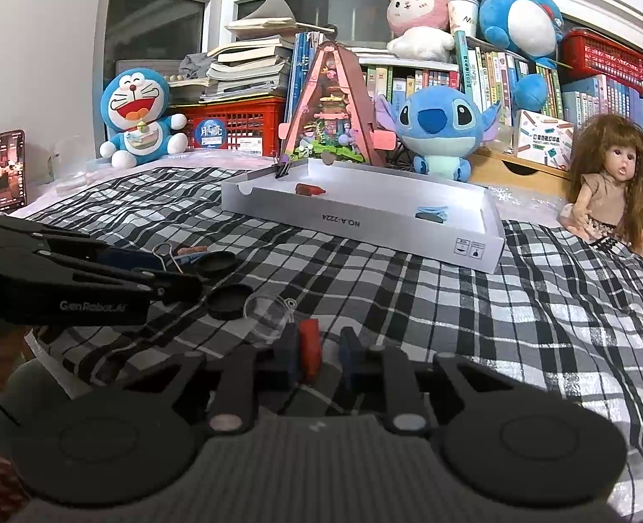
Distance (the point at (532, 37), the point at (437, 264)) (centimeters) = 57.9
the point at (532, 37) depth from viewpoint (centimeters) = 40.5
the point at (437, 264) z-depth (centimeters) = 26.1
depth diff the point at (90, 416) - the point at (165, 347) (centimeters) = -10.8
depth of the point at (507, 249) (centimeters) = 29.8
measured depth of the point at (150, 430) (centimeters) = 4.9
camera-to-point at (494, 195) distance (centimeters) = 49.2
